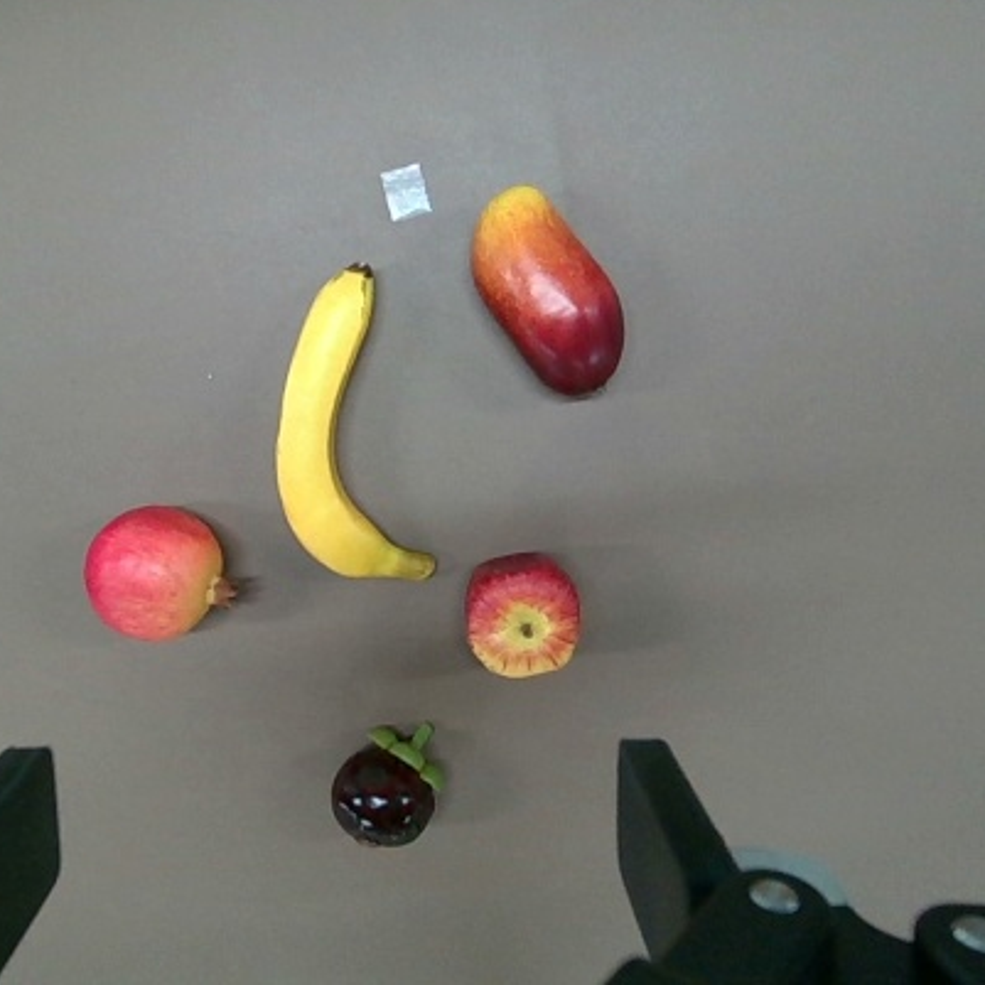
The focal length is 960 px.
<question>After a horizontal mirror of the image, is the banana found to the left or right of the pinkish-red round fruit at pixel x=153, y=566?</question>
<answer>Left</answer>
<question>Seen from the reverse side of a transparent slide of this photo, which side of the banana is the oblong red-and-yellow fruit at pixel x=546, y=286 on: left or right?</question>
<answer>Left</answer>
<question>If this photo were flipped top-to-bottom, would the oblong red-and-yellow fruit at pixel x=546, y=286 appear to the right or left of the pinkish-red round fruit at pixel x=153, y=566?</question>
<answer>Right</answer>
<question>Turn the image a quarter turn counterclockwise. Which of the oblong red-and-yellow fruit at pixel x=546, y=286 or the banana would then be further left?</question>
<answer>The oblong red-and-yellow fruit</answer>
